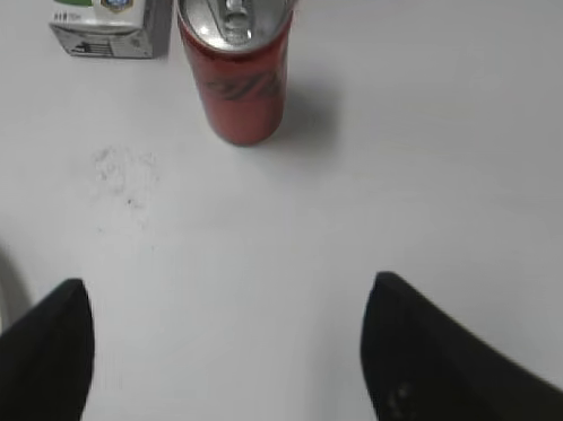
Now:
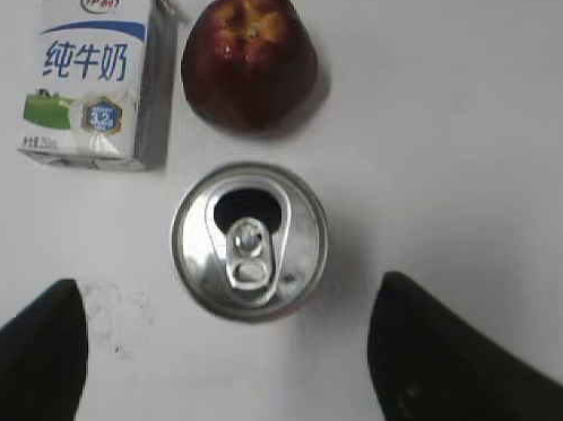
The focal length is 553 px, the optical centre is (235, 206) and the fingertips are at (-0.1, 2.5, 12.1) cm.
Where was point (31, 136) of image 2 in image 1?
[60, 12]
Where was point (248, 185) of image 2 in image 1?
out of view
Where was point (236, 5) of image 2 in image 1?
out of view
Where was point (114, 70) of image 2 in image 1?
out of view
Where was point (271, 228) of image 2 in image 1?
out of view
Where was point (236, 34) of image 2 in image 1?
out of view
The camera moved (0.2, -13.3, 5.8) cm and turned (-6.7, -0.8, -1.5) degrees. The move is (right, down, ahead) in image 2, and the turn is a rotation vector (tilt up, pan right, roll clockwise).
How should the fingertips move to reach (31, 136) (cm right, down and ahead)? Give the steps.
Same point in image 1: (60, 12)
Lens distortion: small
With the camera's turn undone = (60, 12) rotated by (6.7, 0.8, 1.5) degrees = (66, -68)
Disparity in y = -68 - 136 = -204 px
Pixels from centre = -68 - 206 = -274 px
Depth = (focal length * move down - pixels from centre * move ahead) / disparity = (553 * (-13.3) - (-274) * 5.8) / (-204) = (-7354.9 - (-1589.2)) / (-204) = -5765.7 / (-204) = 28.3 cm
Right of the camera = (x - centre x) * depth / focal length = (31 - 235) * 28.3 / 553 = -10.4 cm
Down from the camera = (y - centre y) * depth / focal length = (136 - 206) * 28.3 / 553 = -3.6 cm
Offset = (right, down, depth) - fingertips = (-10.4, -3.6, 28.3) - (-0.1, 2.5, 12.1) = (-10.3, -6.1, 16.2) cm
Between the fingers? no
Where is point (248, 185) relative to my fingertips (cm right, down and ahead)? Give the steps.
Same point in image 1: out of view, so can't triangulate
Estimated depth: about 18.4 cm
Right of the camera = (x - centre x) * depth / focal length = (248 - 235) * 18.4 / 553 = 0.4 cm
Down from the camera = (y - centre y) * depth / focal length = (185 - 206) * 18.4 / 553 = -0.7 cm
Offset = (right, down, depth) - fingertips = (0.4, -0.7, 18.4) - (-0.1, 2.5, 12.1) = (0.5, -3.2, 6.3) cm
Between the fingers? no
